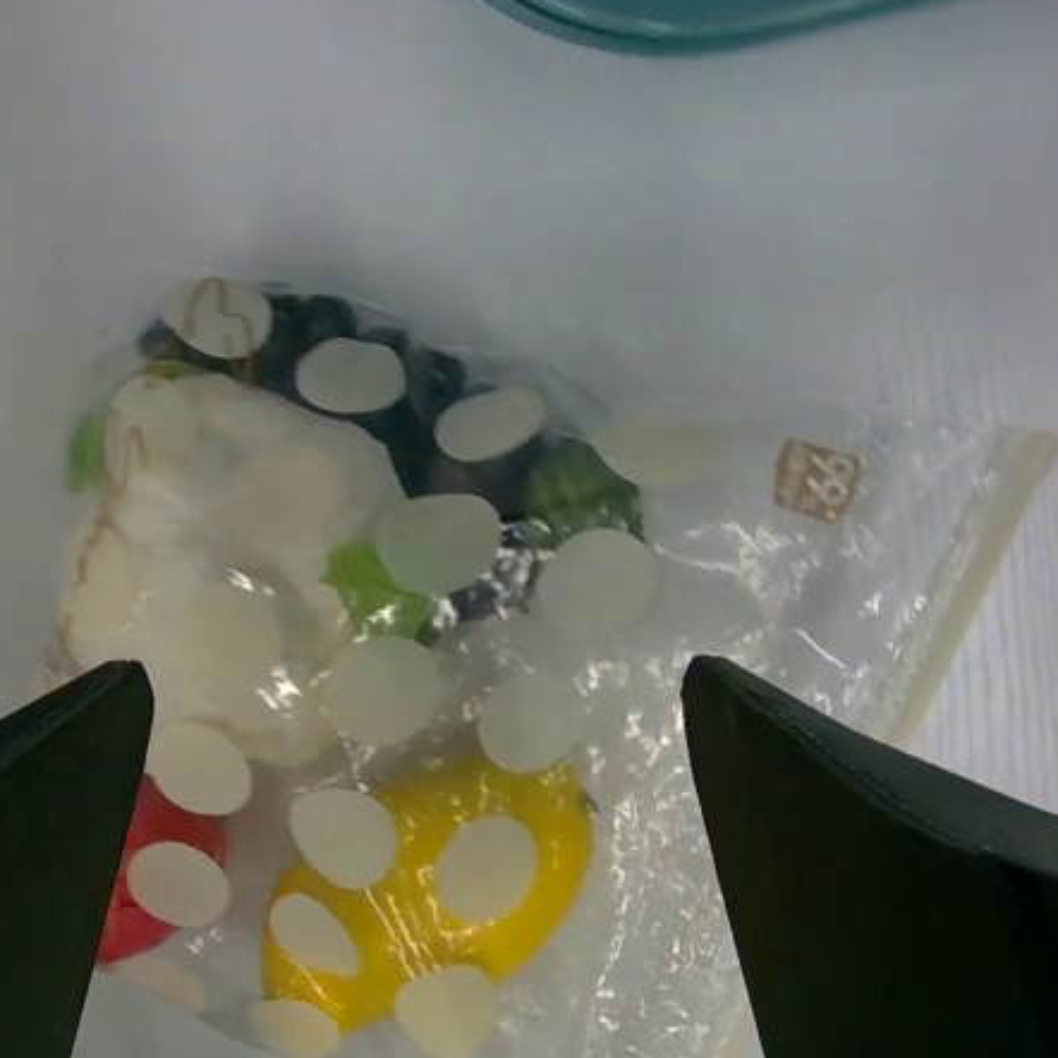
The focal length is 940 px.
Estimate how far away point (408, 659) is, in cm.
23.0
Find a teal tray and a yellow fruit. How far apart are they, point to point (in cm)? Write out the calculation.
Teal tray: at (647, 22), depth: about 27.3 cm
Yellow fruit: at (408, 934), depth: about 24.2 cm
Gap in the image plane: about 26.5 cm
Depth gap = 27.3 - 24.2 = 3.1 cm
Total distance = sqrt(gap in the image plane^2 + depth gap^2) = sqrt(26.5^2 + 3.1^2) = 26.7 cm
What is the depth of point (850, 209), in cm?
27.4
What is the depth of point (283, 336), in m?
0.26
